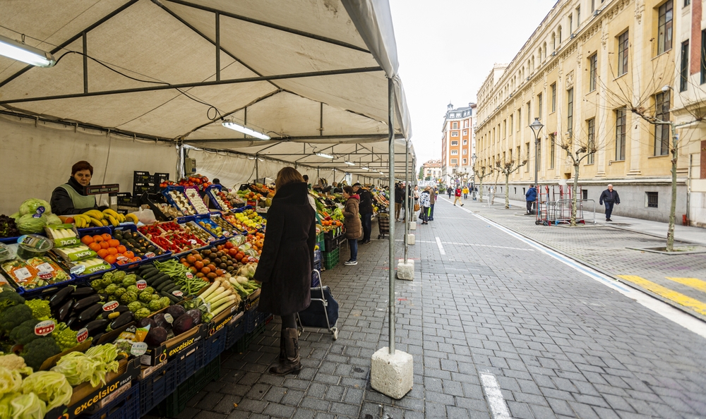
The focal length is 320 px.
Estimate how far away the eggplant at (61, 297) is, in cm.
284.2
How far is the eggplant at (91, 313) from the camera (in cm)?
278.5
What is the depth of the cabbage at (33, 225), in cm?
357.2
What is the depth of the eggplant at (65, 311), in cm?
273.1
